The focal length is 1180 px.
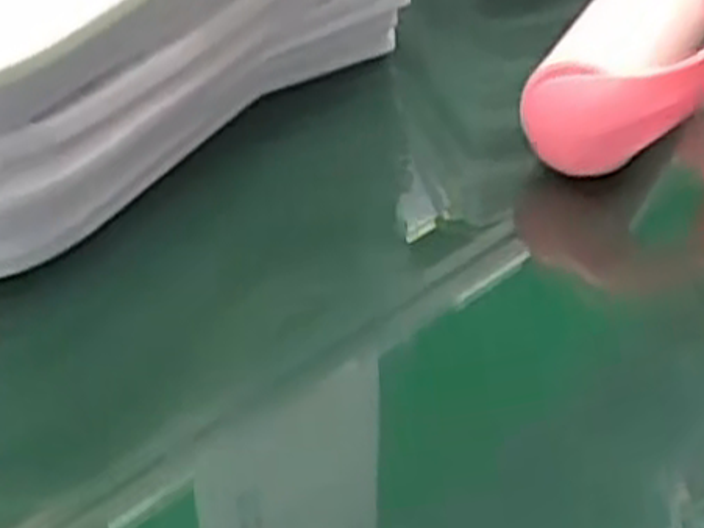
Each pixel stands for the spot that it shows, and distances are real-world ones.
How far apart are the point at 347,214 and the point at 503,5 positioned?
12.9cm

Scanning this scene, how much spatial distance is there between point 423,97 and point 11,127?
9.47 inches

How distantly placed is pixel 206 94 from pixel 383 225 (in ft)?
0.512

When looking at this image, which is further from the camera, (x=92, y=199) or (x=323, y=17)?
(x=323, y=17)

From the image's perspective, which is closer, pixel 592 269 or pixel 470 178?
pixel 592 269

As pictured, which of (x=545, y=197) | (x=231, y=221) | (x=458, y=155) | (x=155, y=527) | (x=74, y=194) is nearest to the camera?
(x=74, y=194)

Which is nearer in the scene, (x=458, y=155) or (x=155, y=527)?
(x=458, y=155)

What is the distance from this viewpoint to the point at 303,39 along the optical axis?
0.444m

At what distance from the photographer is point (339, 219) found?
0.516m

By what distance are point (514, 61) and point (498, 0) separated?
35 millimetres

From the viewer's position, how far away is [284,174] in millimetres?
480

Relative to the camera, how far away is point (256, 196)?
0.471 m

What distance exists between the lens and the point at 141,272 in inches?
16.79

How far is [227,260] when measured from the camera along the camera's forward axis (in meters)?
0.468

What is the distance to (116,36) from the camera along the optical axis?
1.161 feet

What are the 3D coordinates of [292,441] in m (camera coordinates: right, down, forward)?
(-0.051, 0.154, 1.025)

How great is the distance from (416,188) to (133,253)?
177mm

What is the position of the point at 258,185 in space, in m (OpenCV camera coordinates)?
(-0.037, -0.031, 0.470)

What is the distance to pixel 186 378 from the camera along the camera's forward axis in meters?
0.459

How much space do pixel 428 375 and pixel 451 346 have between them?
0.135 ft

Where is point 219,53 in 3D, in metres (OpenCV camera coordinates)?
(-0.046, -0.073, 0.411)

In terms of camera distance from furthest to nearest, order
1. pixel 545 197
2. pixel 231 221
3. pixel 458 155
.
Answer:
pixel 458 155 → pixel 231 221 → pixel 545 197

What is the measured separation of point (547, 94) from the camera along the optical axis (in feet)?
1.281
